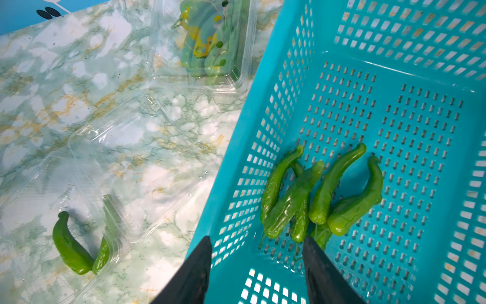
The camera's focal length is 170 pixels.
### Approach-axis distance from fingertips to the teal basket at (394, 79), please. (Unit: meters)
Roughly 0.167 m ahead of the tips.

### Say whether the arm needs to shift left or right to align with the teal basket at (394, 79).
It's right for the teal basket at (394, 79).

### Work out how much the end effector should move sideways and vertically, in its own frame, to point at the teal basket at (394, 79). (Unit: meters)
You'd move 0.178 m to the right and 0.065 m up.

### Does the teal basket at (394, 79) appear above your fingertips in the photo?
Yes.

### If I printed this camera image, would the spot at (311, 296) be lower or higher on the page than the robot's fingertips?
The spot at (311, 296) is lower in the camera image.

